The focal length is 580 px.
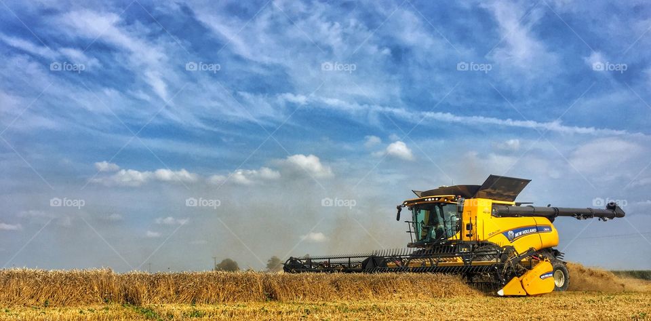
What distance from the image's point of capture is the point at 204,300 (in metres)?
12.7

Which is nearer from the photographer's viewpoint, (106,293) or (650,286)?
(106,293)

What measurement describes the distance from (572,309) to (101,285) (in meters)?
10.3

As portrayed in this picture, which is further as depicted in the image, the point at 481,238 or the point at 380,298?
the point at 481,238

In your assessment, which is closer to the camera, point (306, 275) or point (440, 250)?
point (306, 275)

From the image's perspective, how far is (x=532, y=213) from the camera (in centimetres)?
1984

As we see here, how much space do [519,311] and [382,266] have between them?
21.6 ft

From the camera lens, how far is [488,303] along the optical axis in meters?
13.6

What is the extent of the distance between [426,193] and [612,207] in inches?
338

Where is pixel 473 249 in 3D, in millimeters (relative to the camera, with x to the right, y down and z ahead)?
(4359, 2613, 17125)

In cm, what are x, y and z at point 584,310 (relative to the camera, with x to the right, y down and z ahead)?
(558, 323, 1255)

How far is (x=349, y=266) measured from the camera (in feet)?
63.5

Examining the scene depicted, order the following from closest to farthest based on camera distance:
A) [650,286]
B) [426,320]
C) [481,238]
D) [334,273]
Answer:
[426,320] < [334,273] < [481,238] < [650,286]

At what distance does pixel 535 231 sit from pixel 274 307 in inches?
433

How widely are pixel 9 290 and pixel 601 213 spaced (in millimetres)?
20420

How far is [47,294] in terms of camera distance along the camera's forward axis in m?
12.2

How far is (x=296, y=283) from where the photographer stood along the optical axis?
13617 millimetres

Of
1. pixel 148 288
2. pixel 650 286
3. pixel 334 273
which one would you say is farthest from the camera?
pixel 650 286

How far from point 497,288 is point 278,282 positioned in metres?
6.39

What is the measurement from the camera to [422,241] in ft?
63.5

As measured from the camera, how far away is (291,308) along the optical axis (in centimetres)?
1175

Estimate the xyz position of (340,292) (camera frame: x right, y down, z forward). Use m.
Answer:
(0.36, 3.14, 13.89)

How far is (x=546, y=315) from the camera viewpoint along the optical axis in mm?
11781
